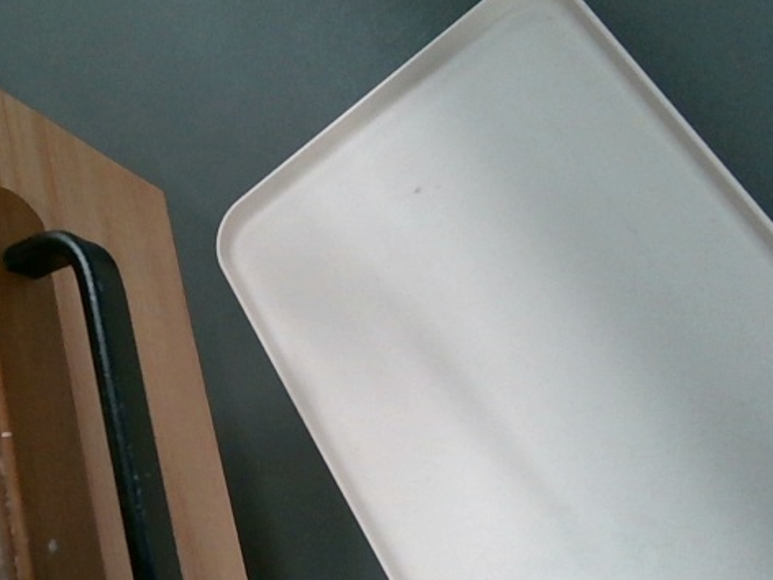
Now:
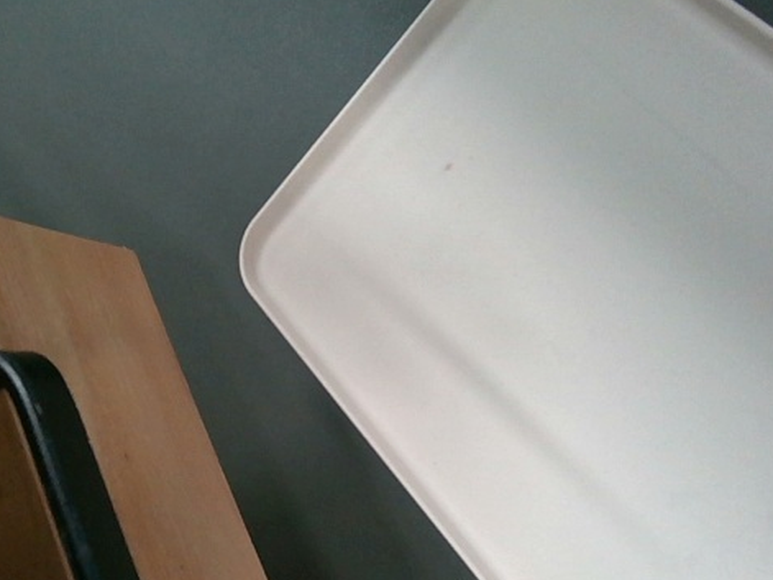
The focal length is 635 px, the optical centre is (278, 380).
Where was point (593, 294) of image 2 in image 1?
[518, 325]
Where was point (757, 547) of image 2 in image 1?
[609, 560]
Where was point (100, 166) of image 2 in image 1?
[103, 124]
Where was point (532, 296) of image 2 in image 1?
[468, 317]
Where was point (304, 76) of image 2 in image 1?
[307, 82]
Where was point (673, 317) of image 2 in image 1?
[579, 356]
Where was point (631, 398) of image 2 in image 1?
[533, 418]
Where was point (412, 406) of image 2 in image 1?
[348, 395]
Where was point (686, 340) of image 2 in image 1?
[586, 377]
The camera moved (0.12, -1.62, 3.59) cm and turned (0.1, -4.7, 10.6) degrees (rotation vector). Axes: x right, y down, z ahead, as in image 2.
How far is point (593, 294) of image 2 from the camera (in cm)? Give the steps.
In image 1: (518, 325)
Lens distortion: small
Without the rotation = (518, 325) rotated by (-0.1, 4.7, -10.6) degrees = (564, 275)
Parallax in x = 564 - 593 = -29 px
Pixels from centre = 564 - 278 = 286 px
Depth = (focal length · move right - pixels from centre · move ahead) / parallax = (635 · 0.12 - 286 · 3.59) / (-29) = (76.2 - 1026.74) / (-29) = -950.54 / (-29) = 32.8 cm
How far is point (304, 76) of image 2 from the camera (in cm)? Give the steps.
In image 1: (307, 82)
Lens distortion: small
Without the rotation = (307, 82) rotated by (-0.1, 4.7, -10.6) degrees = (304, 77)
Parallax in y = 77 - 76 = 1 px, too small to triangulate
Depth by eye ≈ 39.9 cm
